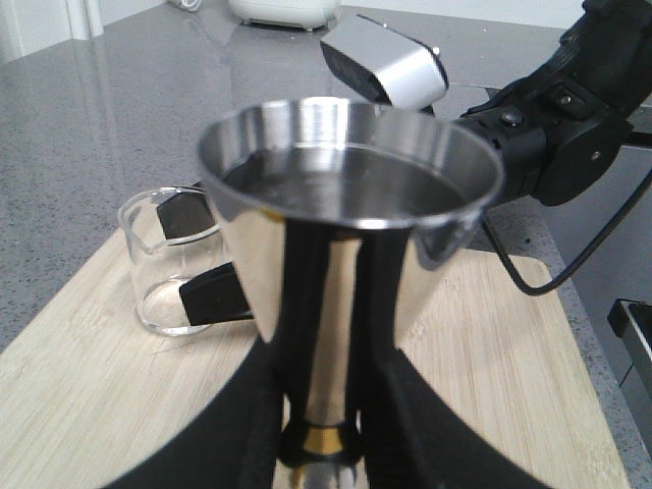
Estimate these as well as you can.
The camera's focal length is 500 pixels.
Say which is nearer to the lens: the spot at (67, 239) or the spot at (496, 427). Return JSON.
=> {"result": "spot at (496, 427)"}
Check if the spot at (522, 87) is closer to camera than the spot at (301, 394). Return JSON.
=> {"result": false}
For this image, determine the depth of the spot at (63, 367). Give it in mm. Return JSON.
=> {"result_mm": 232}
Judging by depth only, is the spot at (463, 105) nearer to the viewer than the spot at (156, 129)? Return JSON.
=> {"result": false}
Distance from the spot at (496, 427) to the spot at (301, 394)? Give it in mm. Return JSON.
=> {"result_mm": 165}
